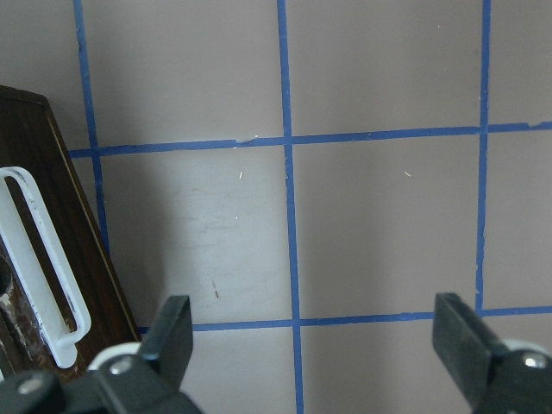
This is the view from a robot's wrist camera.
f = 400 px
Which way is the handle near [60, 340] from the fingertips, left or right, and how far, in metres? From here, 0.212 metres to the left.
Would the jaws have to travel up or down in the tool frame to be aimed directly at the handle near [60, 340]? It's down.
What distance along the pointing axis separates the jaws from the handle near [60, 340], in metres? 0.172 metres in the pointing direction.
